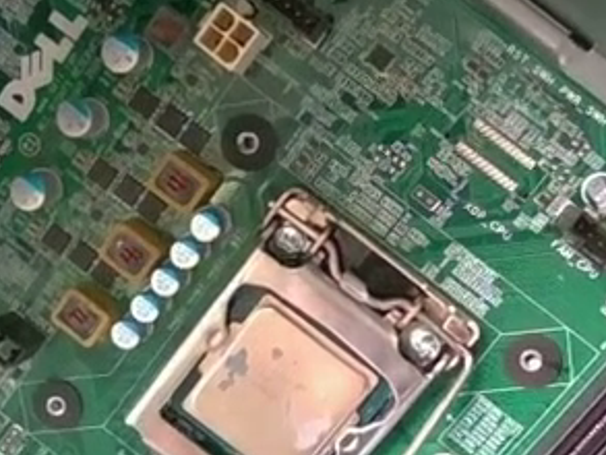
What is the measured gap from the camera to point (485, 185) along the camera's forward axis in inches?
6.61

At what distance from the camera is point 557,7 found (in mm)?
161

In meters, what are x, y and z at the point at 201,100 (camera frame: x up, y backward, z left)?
(0.027, -0.172, 0.021)

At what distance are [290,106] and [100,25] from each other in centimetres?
4.4

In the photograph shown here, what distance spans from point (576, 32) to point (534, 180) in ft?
0.104

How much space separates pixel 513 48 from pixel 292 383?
8.1cm

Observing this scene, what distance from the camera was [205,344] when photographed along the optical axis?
17.2 centimetres

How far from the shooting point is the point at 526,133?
0.166m

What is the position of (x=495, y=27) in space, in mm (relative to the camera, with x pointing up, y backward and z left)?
(40, -164, -38)

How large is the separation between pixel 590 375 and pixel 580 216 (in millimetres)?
36

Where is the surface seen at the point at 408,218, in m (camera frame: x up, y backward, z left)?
(0.002, -0.170, -0.022)

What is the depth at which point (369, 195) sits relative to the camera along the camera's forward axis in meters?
0.171

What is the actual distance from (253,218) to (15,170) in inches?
2.13

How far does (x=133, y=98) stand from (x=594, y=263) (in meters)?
0.101

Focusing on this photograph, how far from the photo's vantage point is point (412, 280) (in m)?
0.169

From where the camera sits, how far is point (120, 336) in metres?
0.171

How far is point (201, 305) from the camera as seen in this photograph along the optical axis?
17.6 centimetres

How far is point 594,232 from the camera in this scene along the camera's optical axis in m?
0.157
